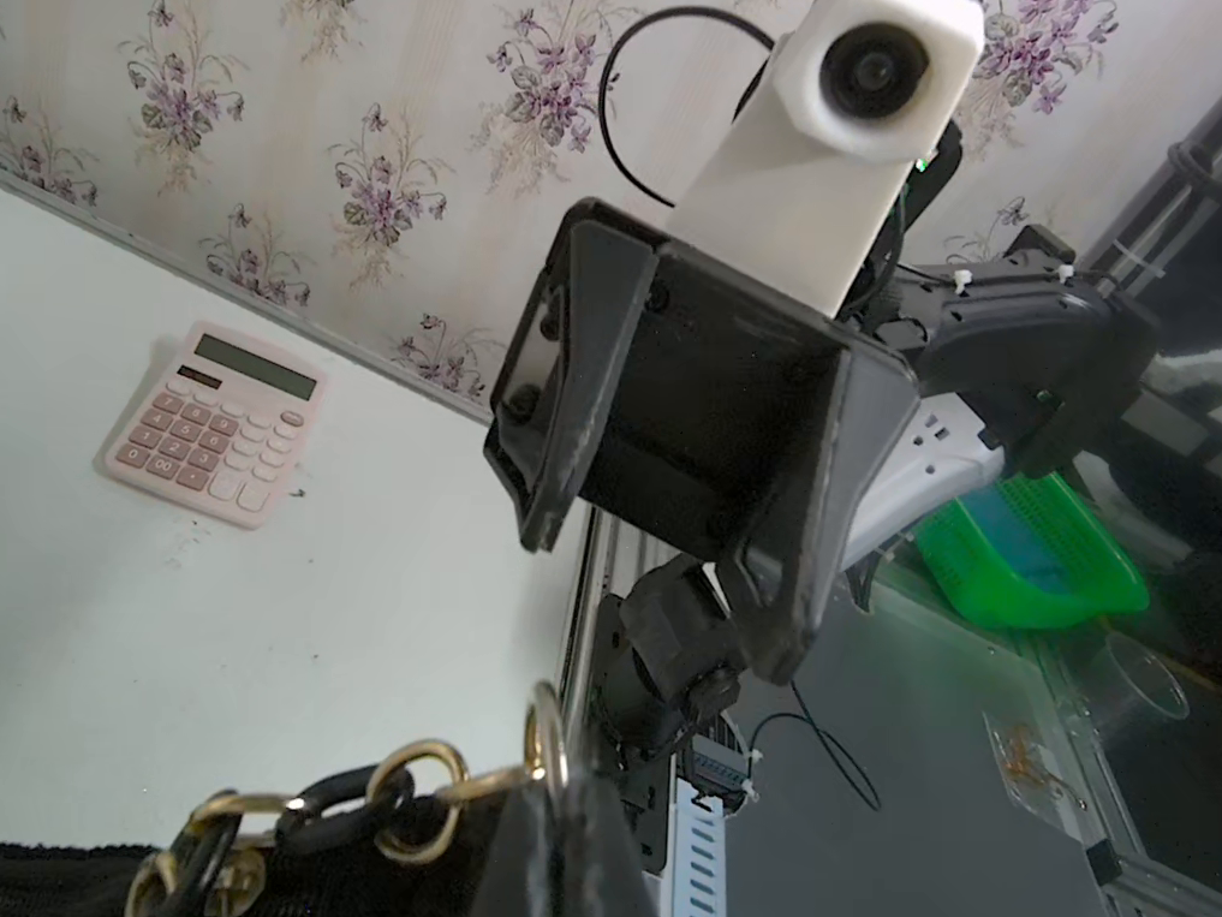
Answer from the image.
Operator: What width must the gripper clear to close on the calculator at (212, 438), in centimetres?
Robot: About 12.0 cm
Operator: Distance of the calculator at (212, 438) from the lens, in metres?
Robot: About 0.610 m
